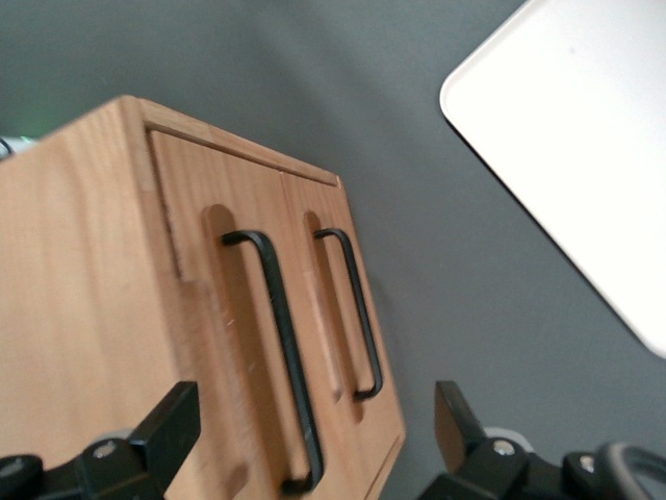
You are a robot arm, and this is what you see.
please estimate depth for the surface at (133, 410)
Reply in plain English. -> Along the camera's viewing axis, the surface at (133, 410) is 20.4 cm out.
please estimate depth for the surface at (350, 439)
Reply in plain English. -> Along the camera's viewing axis, the surface at (350, 439) is 34.8 cm out.
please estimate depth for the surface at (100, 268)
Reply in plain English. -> Along the camera's viewing axis, the surface at (100, 268) is 21.1 cm out.
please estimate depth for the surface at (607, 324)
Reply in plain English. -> Along the camera's viewing axis, the surface at (607, 324) is 41.3 cm out.
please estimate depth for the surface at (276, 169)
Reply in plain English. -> Along the camera's viewing axis, the surface at (276, 169) is 34.8 cm out.
